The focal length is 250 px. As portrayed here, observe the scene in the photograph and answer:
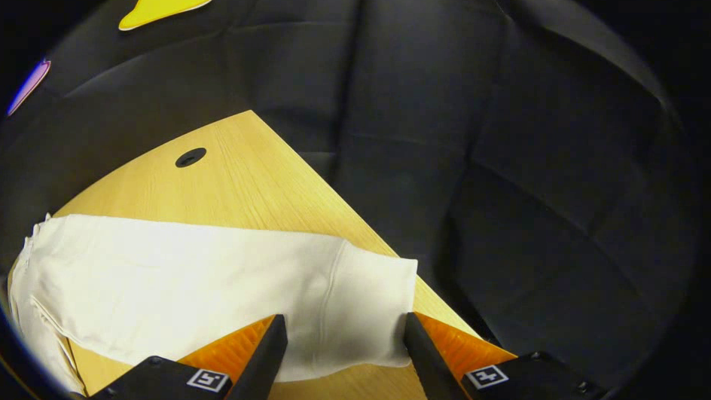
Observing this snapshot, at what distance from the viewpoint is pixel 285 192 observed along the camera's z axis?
24.8 centimetres

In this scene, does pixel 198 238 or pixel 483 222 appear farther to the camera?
pixel 483 222

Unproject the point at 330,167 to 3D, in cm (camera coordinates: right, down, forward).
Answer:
(-6.0, -9.0, 58.0)

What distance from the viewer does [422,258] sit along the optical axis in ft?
2.249

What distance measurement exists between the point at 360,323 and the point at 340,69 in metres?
0.492

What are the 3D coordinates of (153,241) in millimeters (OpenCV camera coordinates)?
(-203, 43, 177)

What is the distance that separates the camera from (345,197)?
607 mm

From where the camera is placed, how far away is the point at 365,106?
0.440m

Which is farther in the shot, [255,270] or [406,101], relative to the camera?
[406,101]

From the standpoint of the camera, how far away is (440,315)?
137mm

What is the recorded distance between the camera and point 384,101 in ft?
1.373

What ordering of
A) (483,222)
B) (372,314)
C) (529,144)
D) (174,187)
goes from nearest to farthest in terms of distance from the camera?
(372,314), (174,187), (529,144), (483,222)

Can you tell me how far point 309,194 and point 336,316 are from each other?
146 millimetres

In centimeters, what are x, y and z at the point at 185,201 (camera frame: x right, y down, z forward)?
(-20.1, -0.2, 23.7)

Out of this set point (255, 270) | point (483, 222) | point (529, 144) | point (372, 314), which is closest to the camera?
point (372, 314)

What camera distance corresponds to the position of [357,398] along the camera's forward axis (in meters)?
0.096

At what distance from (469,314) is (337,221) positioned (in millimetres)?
663

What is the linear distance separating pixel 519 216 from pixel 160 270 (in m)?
0.543

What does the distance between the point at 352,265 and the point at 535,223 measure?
395mm

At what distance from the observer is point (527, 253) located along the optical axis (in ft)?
1.286

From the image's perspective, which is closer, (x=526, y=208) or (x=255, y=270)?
(x=255, y=270)

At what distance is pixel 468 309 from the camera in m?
0.614

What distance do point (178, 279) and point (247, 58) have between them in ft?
1.417
